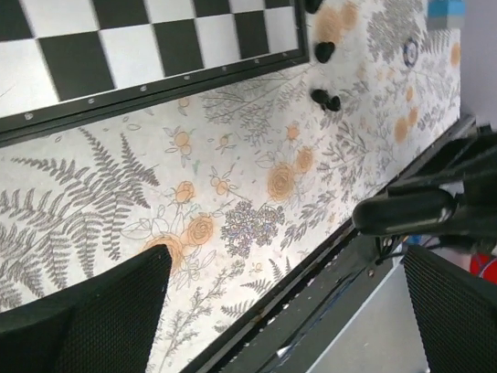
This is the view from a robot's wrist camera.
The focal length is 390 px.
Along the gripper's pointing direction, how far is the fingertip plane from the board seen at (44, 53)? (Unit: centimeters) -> 12.0
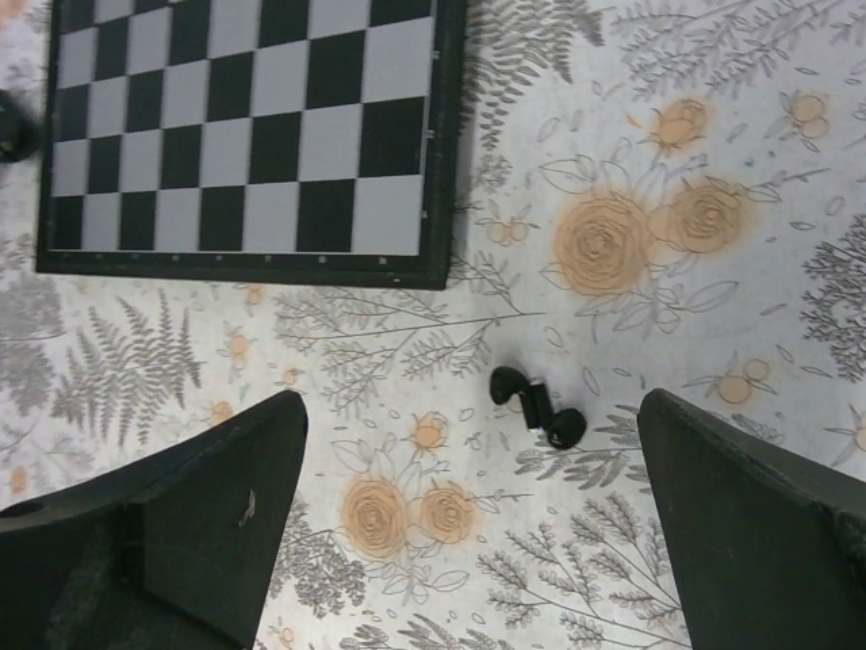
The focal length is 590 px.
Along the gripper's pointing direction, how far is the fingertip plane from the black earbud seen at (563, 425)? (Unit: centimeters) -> 4.3
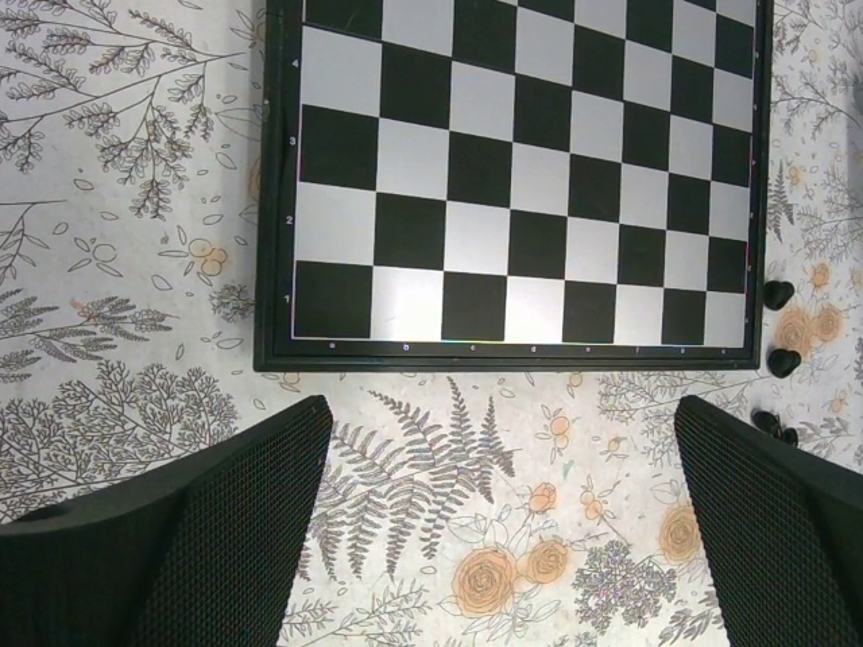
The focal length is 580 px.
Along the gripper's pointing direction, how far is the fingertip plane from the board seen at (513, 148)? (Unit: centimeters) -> 18.9
